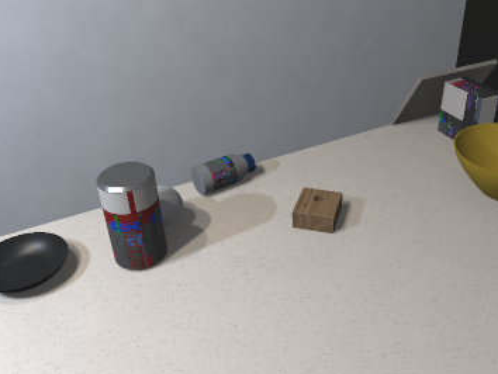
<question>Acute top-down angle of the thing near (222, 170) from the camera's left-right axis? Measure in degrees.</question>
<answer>32°.</answer>
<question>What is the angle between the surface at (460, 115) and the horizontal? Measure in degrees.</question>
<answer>90°.</answer>
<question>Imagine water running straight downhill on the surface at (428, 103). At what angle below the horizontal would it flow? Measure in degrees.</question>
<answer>60°.</answer>
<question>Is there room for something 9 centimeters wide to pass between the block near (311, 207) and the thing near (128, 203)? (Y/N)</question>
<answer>Y.</answer>
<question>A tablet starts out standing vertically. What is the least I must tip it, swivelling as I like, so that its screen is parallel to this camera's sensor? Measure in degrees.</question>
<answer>33°.</answer>
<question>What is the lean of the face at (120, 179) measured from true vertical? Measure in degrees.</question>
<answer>90°.</answer>
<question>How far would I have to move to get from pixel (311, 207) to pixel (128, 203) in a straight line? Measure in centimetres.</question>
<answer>24 centimeters.</answer>
